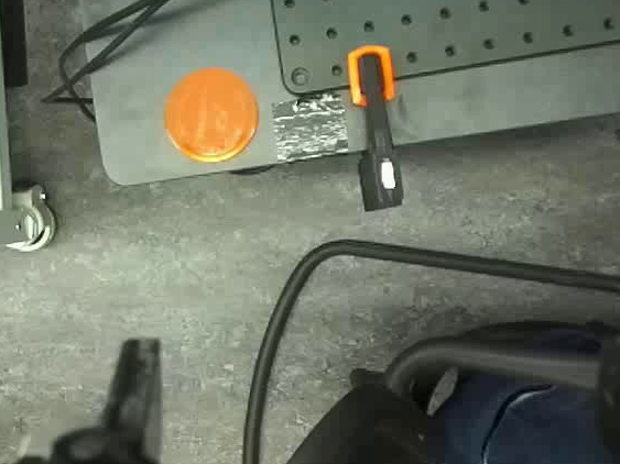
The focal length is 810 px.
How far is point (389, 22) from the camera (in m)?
0.581
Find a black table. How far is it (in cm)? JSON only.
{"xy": [136, 109], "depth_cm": 62.8}
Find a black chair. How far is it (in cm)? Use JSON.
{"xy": [354, 448], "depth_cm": 44.7}
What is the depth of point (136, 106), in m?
0.627
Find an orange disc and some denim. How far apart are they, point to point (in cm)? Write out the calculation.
Orange disc: pixel (210, 117), depth ≈ 60.9 cm
Denim: pixel (536, 460), depth ≈ 70.9 cm
Gap in the image plane ≈ 40.2 cm
Depth gap = 70.9 − 60.9 = 10.0 cm
Total distance = √(gap in the image plane² + depth gap²) = √(40.2² + 10.0²) = 41.4 cm
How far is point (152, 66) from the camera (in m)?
0.623
